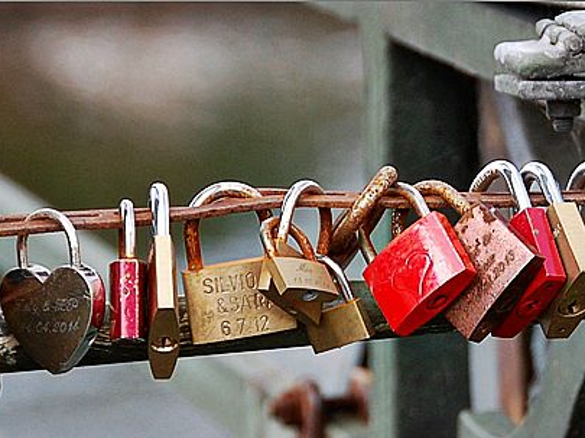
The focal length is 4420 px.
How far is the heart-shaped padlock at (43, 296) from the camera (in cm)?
175.3
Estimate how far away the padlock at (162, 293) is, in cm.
174.8
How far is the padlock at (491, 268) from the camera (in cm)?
175.6
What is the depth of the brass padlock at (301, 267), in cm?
176.7
